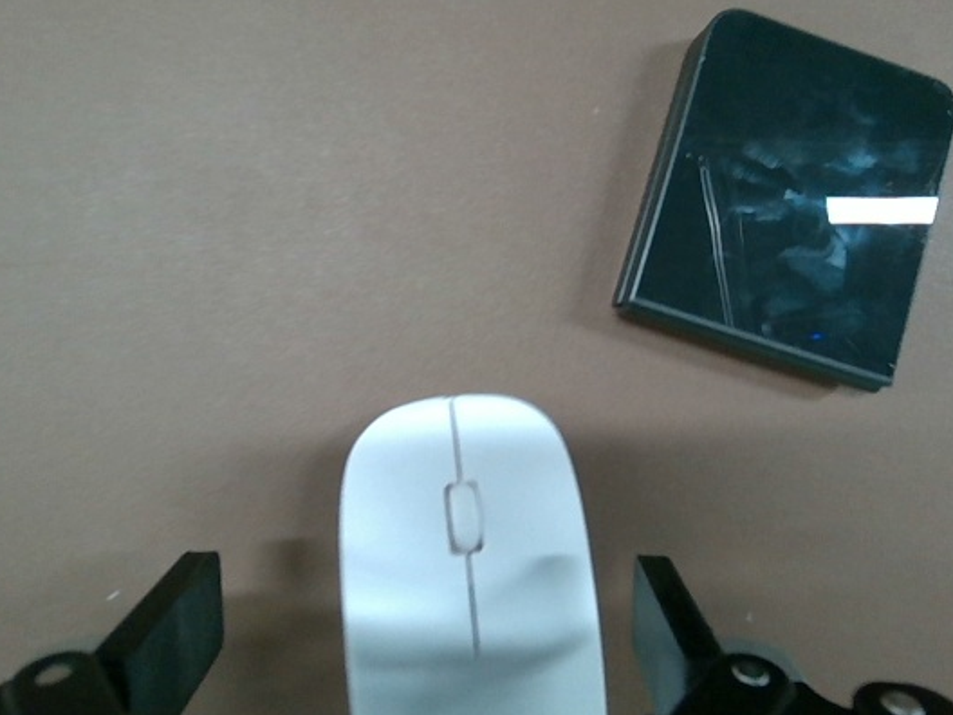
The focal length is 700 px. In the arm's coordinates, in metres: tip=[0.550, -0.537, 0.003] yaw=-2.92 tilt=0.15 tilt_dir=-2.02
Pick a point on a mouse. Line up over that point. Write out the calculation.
Mouse: at (464, 557)
Going straight down, the gripper lands at: (429, 572)
Gap right in the picture ~ 0.008 m
Gap up in the picture ~ 0.006 m
Picture right, in the arm's axes = (cos(yaw), sin(yaw)) = (cos(-2.92), sin(-2.92)) = (-0.976, -0.220)
Picture up, in the arm's axes = (-sin(yaw), cos(yaw)) = (0.220, -0.976)
Move = gap right * picture right + gap up * picture up = 0.008 * (-0.976, -0.220) + 0.006 * (0.220, -0.976) = (-0.006, -0.008) m
New position = tip + move = (0.550, -0.537) + (-0.006, -0.008) = (0.544, -0.545) m
Length of the move = sqrt((-0.006)**2 + (-0.008)**2) = 0.010 m
Lined up before moving (within 0.02 m)? 0.010 < 0.02, so yes
